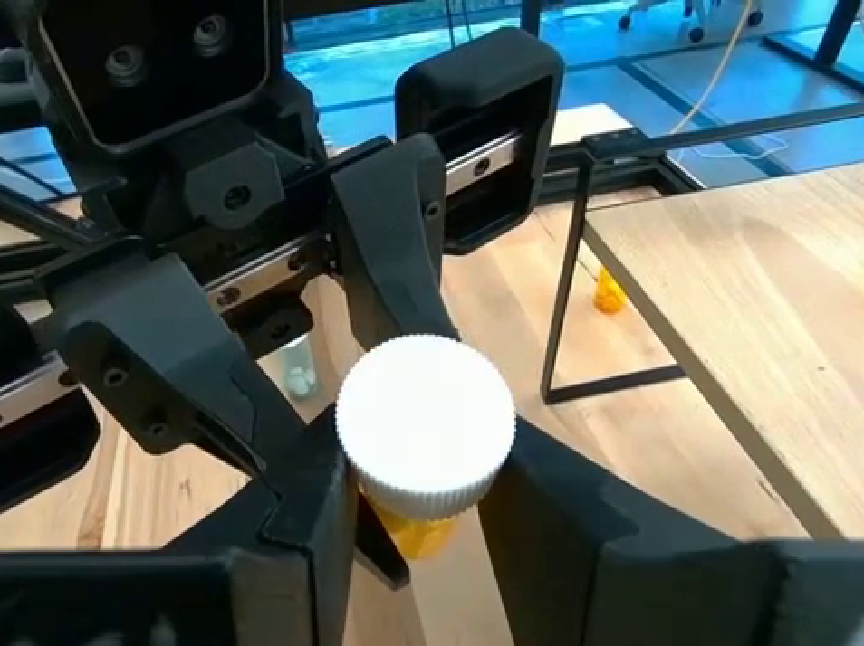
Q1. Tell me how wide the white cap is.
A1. I'd say 2.6 cm.

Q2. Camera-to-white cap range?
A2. It's roughly 8.7 cm from the lens.

